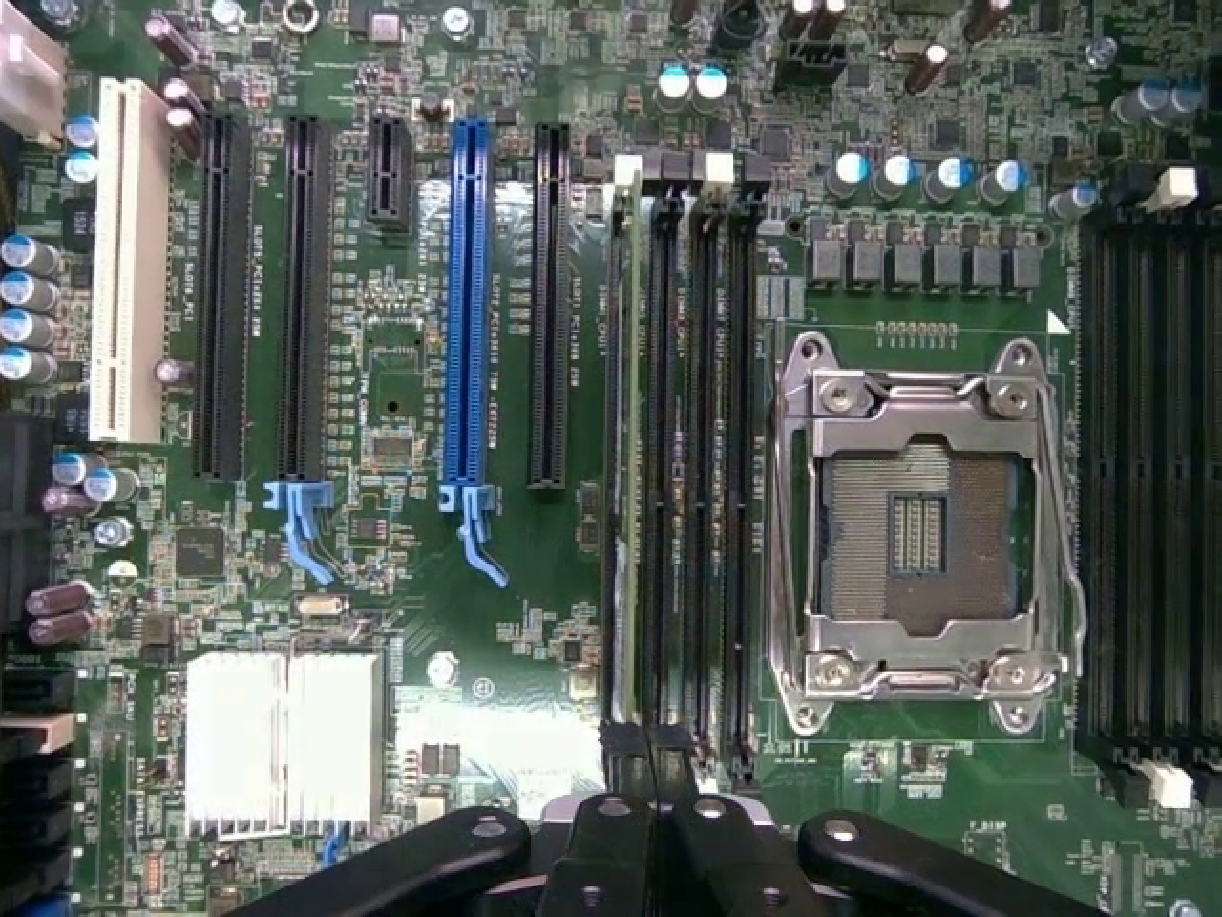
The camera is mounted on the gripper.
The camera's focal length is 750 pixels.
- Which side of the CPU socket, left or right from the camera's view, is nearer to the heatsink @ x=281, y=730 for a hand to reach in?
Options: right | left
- left
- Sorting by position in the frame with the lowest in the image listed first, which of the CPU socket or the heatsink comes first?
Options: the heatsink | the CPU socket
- the heatsink
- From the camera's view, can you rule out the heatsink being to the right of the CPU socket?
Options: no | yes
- yes
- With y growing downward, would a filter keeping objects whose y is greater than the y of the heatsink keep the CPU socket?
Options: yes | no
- no
